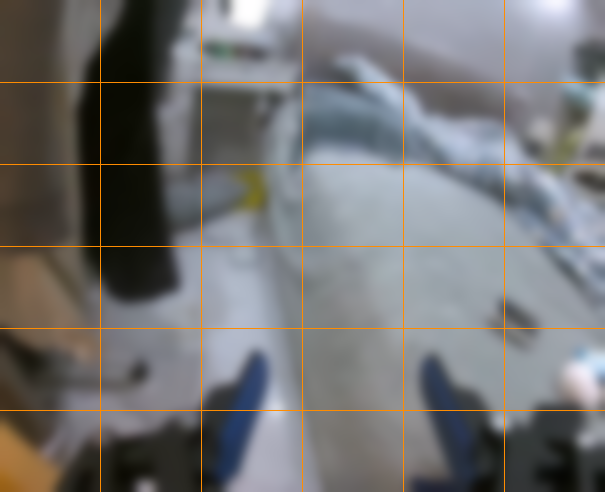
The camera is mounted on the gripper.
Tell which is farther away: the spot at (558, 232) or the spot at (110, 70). the spot at (558, 232)
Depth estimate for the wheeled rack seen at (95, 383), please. 0.594m
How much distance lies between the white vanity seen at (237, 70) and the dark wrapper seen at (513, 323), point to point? 1.438m
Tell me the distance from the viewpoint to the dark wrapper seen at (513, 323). 0.330m
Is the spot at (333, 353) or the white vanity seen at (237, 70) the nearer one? the spot at (333, 353)
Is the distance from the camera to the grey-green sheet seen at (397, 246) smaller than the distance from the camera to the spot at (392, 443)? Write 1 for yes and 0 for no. 0
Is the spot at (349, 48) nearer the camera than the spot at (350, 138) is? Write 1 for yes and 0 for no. 0
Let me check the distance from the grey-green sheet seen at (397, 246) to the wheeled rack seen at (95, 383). 0.739m
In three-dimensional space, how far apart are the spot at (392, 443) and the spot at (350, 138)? 0.901m
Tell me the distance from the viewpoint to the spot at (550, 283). 0.486m
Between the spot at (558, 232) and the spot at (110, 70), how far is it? 0.990m
